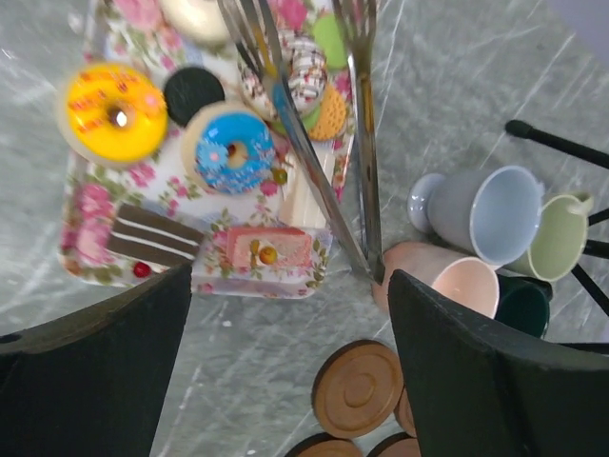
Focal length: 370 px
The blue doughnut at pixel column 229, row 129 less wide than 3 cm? No.
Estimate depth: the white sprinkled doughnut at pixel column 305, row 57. 27.3 cm.
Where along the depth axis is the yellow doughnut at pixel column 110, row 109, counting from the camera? 23.9 cm.
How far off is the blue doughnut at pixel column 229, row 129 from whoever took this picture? 26.4 cm.
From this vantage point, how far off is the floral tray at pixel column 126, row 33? 26.5 cm.
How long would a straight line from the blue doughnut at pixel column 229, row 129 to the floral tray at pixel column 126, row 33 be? 10.2 cm.
